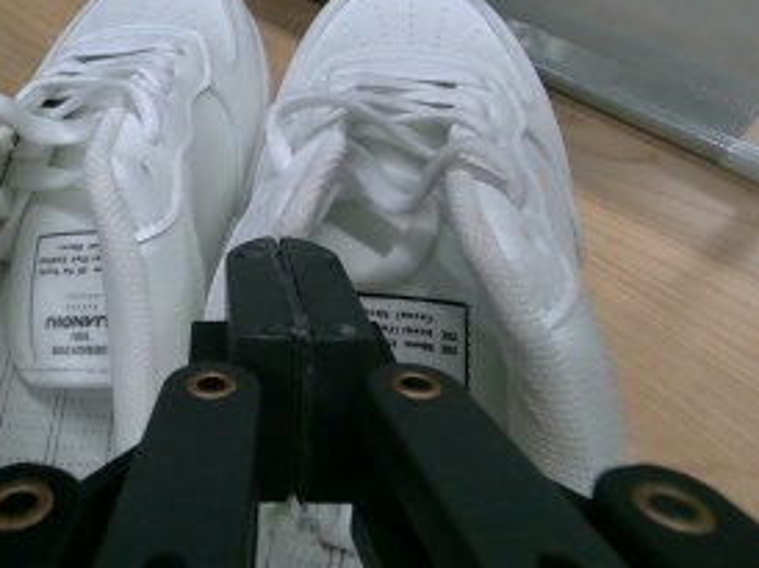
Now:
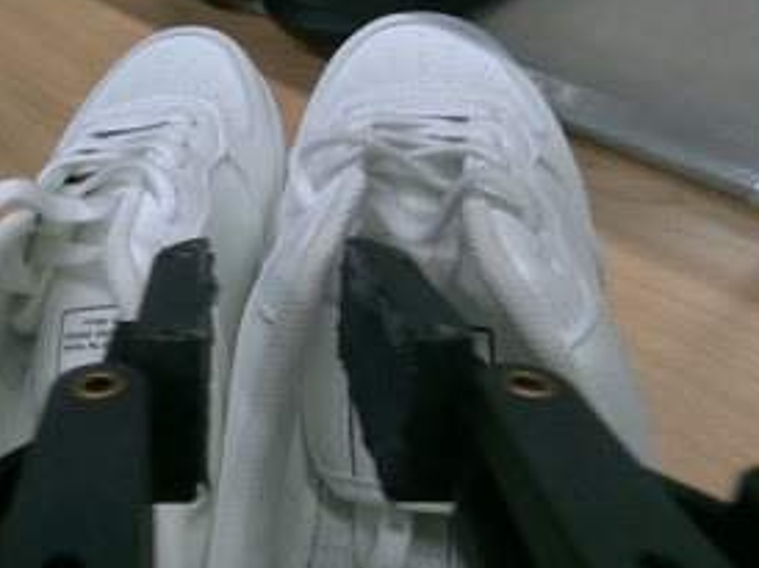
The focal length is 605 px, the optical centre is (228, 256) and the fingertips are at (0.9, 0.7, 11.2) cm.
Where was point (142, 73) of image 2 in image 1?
[127, 0]
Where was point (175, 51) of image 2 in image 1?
out of view
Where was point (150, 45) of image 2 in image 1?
out of view
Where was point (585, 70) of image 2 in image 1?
[574, 26]
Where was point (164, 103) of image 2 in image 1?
[149, 31]
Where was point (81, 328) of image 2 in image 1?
[56, 253]
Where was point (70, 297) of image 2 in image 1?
[46, 223]
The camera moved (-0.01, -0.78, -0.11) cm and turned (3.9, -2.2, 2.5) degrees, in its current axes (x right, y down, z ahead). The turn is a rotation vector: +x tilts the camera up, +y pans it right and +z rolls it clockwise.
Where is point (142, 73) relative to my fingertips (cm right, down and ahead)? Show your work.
Same point in image 1: (127, 0)
Lens distortion: small
Without the rotation = (127, 0) rotated by (-3.9, 2.2, -2.5) degrees = (143, 53)
Shift in y = 53 - 73 = -20 px
Pixels from centre = 53 - 256 = -203 px
Depth = (focal length * move down - pixels from centre * move ahead) / shift = (605 * (-0.78) - (-203) * (-0.11)) / (-20) = (-471.9 - 22.33) / (-20) = -494.23 / (-20) = 24.7 cm
Right of the camera = (x - centre x) * depth / focal length = (142 - 228) * 24.7 / 605 = -3.5 cm
Down from the camera = (y - centre y) * depth / focal length = (73 - 256) * 24.7 / 605 = -7.5 cm
Offset = (right, down, depth) - fingertips = (-3.5, -7.5, 24.7) - (0.9, 0.7, 11.2) = (-4.4, -8.2, 13.5) cm
Would the fingertips close on that exact spot? no
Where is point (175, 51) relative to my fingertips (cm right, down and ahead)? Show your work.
Same point in image 1: out of view, so can't triangulate
Depth by eye: about 25.1 cm
Right of the camera = (x - centre x) * depth / focal length = (175 - 228) * 25.1 / 605 = -2.2 cm
Down from the camera = (y - centre y) * depth / focal length = (51 - 256) * 25.1 / 605 = -8.5 cm
Offset = (right, down, depth) - fingertips = (-2.2, -8.5, 25.1) - (0.9, 0.7, 11.2) = (-3.1, -9.2, 13.9) cm
Would the fingertips close on that exact spot? no
